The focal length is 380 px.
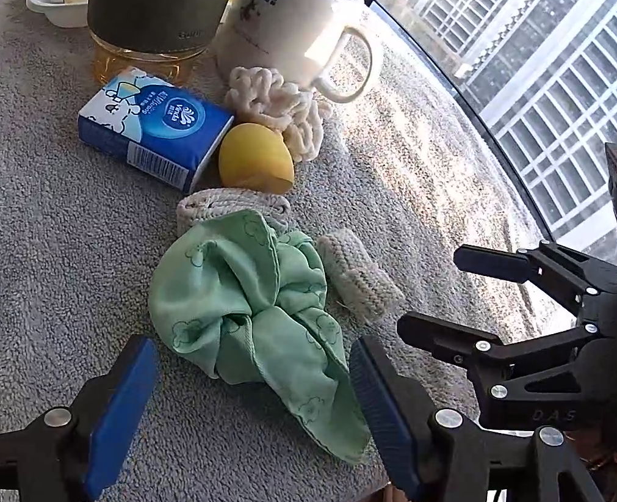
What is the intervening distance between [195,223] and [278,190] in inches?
1.91

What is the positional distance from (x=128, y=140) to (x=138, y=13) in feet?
0.24

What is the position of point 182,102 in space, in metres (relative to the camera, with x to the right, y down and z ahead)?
(-0.068, -0.083, 0.190)

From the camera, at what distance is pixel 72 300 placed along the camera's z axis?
0.14 metres

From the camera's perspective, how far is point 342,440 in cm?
16.2

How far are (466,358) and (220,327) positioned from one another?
0.11 meters

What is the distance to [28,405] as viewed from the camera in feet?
0.37

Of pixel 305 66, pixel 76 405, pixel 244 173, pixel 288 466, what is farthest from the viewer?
pixel 305 66

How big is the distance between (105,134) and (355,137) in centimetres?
19.3

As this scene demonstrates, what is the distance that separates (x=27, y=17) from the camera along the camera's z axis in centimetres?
20.4

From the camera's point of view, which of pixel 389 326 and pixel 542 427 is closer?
pixel 542 427

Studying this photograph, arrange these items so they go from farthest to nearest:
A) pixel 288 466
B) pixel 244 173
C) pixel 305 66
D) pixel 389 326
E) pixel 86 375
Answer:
pixel 305 66
pixel 389 326
pixel 244 173
pixel 288 466
pixel 86 375

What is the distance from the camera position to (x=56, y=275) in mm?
143

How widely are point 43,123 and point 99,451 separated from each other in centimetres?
19.9

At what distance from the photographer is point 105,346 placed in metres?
0.14

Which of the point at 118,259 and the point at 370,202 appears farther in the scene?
the point at 370,202

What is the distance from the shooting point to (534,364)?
0.14 metres

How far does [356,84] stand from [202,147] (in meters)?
0.22

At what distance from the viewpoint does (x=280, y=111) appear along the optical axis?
209 millimetres

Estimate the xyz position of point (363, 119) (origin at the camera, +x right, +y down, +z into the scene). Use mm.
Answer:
(50, -113, 312)

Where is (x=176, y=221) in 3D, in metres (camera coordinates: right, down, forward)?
(-0.068, -0.015, 0.186)

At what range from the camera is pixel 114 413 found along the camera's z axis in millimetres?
72
